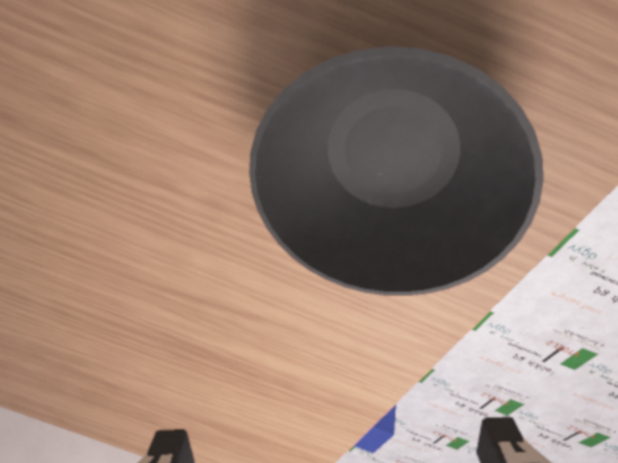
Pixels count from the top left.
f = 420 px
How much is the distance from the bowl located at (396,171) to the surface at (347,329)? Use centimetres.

~14.5 centimetres

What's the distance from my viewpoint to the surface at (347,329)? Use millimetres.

~321 millimetres

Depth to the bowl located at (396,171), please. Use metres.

~0.224 metres

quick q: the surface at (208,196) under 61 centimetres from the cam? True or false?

True

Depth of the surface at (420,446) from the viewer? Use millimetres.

~2030 millimetres

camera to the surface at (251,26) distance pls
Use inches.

~7.8 inches

